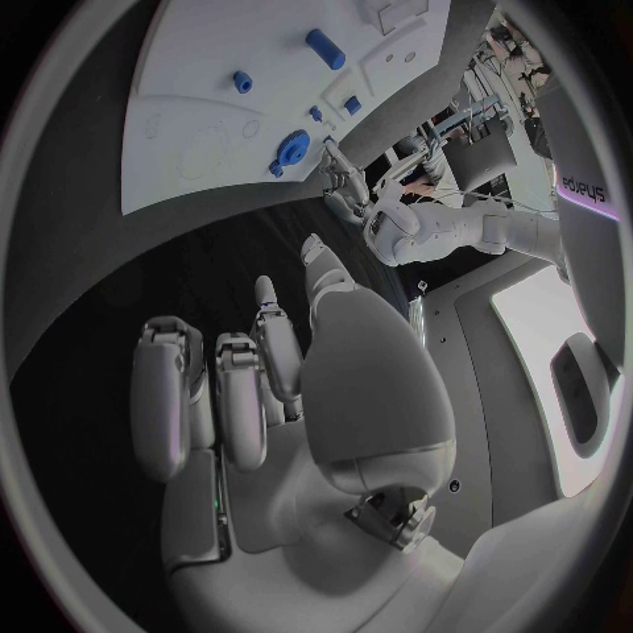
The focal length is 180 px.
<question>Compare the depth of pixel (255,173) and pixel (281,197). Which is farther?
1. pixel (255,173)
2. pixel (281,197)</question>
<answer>2</answer>
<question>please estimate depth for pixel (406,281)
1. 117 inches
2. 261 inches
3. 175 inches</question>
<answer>1</answer>
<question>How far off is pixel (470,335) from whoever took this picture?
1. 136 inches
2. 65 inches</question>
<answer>2</answer>
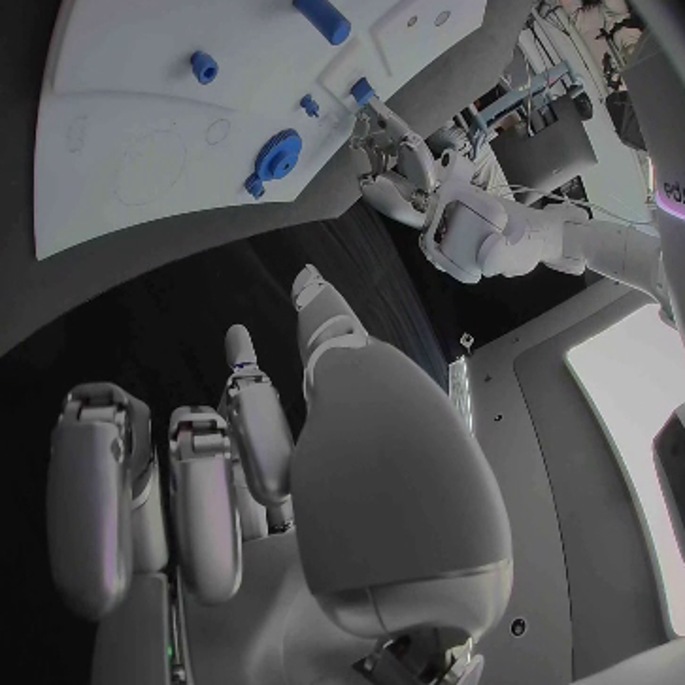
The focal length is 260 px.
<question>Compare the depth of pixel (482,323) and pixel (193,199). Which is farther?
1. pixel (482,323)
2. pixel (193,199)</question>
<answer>1</answer>
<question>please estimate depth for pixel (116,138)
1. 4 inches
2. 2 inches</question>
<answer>1</answer>
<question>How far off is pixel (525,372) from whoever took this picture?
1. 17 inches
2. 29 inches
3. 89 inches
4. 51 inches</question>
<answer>3</answer>
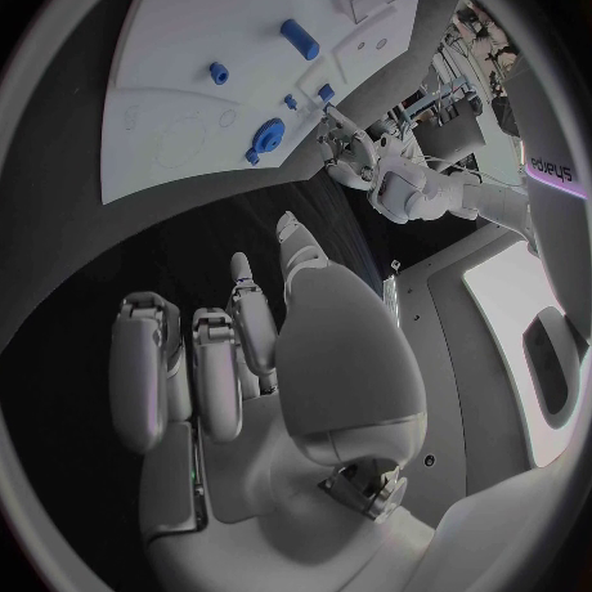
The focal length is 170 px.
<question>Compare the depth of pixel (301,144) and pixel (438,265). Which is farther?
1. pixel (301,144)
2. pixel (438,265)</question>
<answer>2</answer>
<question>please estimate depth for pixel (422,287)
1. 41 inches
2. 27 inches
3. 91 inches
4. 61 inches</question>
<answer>3</answer>
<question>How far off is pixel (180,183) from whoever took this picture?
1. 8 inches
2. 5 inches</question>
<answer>1</answer>
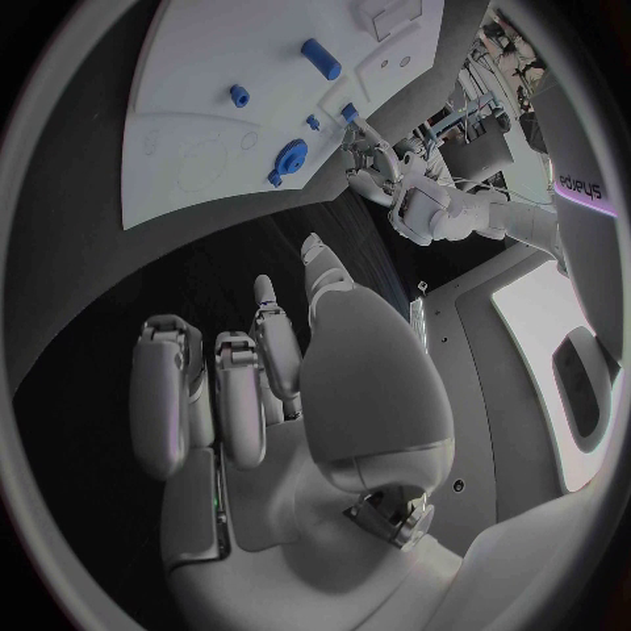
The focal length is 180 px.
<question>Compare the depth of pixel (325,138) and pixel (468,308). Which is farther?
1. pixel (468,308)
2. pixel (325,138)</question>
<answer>1</answer>
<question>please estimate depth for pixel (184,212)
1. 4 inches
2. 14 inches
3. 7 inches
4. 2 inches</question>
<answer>3</answer>
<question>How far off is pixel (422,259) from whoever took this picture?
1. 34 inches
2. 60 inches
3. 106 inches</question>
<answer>3</answer>
